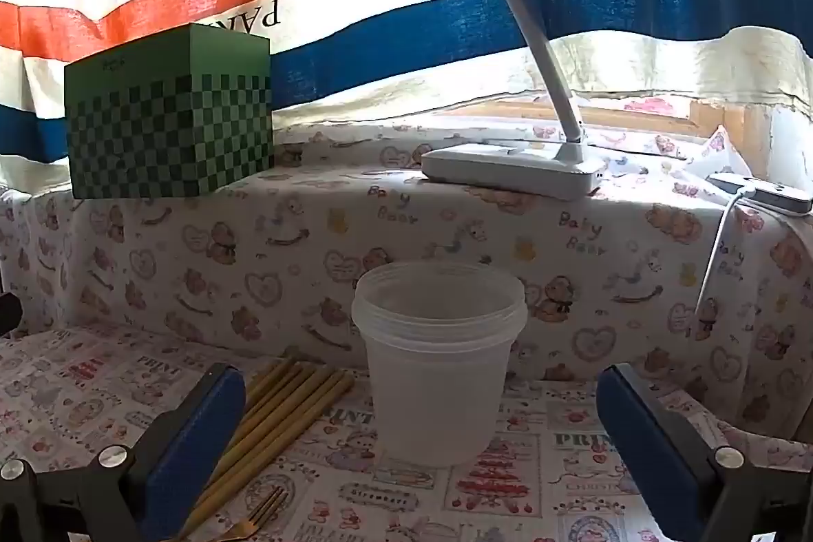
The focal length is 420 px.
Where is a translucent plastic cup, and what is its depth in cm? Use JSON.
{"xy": [438, 361], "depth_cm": 19.8}
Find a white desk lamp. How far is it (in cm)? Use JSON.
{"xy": [511, 164], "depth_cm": 28.2}
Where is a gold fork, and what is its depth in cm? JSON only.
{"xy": [242, 529], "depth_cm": 16.9}
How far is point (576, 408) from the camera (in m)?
0.280
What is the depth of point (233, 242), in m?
0.319
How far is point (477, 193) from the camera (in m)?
0.285
